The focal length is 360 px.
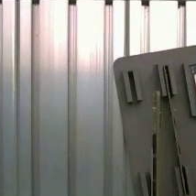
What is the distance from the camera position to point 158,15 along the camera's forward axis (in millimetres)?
399

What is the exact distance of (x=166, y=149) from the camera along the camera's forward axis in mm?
380

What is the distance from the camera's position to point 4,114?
404 millimetres

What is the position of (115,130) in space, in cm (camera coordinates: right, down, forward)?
(2.0, 3.6, 39.3)

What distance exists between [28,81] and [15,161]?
0.291 feet

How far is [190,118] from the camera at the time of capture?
38.0cm

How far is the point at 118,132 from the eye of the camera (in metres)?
0.39

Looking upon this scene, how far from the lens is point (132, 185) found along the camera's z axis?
38.7 cm

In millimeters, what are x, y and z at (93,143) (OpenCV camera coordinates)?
(-4, 50, 394)

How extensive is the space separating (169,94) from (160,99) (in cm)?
2.5

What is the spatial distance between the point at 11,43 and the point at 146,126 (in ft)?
0.56

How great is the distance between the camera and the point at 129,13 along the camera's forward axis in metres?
0.40

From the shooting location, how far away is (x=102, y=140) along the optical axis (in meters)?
0.39

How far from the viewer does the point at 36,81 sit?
40.4 centimetres

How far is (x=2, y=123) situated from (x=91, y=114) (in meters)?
0.10

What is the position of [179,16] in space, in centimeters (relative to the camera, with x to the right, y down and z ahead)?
(9.0, -9.0, 40.0)

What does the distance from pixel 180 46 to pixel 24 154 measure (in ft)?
0.68
